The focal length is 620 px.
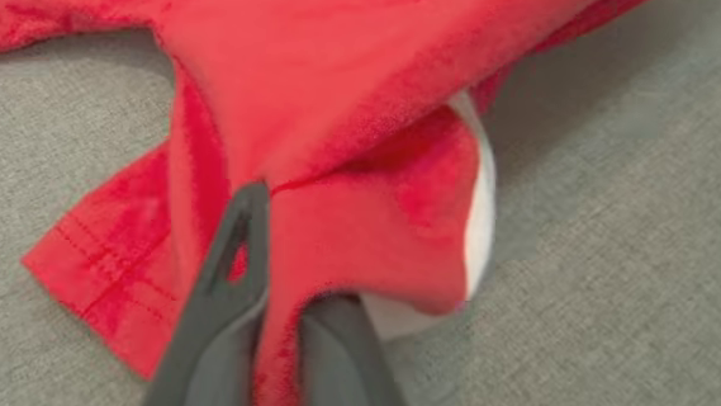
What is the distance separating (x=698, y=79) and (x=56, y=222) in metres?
0.205

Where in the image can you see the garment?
(354, 24)

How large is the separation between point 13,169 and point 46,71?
49 mm

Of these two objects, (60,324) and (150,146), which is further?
(150,146)

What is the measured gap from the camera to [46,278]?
147 mm

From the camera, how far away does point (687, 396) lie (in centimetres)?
15.4

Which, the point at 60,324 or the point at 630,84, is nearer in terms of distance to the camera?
the point at 60,324

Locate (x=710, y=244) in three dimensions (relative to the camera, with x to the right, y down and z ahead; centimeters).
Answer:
(9.0, 1.0, 17.7)

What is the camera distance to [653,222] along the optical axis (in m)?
0.179

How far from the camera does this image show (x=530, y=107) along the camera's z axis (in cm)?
20.2

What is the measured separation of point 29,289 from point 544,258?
0.441 ft

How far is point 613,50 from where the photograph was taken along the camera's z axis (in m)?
0.222

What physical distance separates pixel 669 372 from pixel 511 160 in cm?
6.6

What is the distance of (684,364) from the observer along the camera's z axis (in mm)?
158

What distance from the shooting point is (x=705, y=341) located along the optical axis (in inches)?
6.36

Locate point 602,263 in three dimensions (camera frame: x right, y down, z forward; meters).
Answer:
(0.061, 0.015, 0.170)

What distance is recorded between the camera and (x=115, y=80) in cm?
20.2
